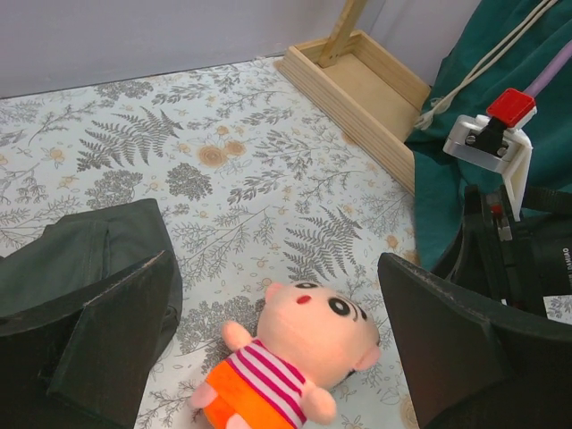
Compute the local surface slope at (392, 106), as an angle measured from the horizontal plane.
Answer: 0 deg
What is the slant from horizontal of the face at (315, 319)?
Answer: 17 deg
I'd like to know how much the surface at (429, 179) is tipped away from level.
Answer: 36 deg
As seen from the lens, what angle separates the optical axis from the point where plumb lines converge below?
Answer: 39 deg
